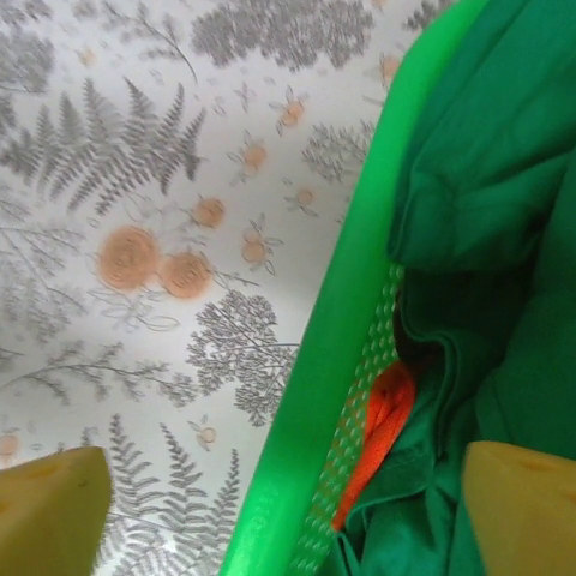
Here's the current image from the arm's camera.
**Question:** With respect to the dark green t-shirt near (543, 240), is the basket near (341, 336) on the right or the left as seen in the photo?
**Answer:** left

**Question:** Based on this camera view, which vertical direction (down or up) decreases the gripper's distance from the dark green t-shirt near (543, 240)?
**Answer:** up

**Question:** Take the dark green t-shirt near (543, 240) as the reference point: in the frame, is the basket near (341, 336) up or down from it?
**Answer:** down

